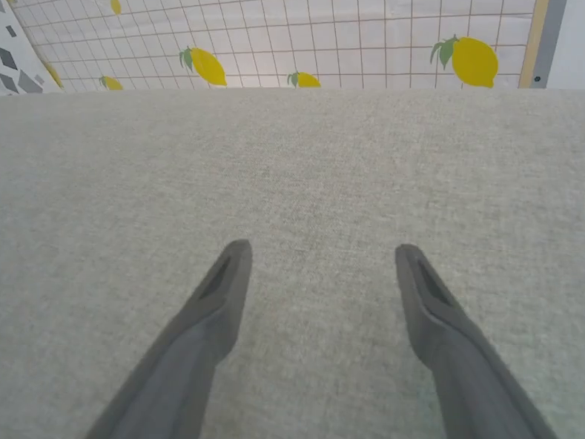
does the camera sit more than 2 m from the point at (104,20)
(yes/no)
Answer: No.
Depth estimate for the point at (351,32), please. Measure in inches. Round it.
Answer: 28 in.
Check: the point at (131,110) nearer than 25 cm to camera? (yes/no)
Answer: No.
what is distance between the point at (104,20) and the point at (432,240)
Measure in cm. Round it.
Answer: 105 cm.
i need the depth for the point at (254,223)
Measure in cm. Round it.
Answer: 17 cm.
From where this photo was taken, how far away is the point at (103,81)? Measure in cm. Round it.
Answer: 105 cm.
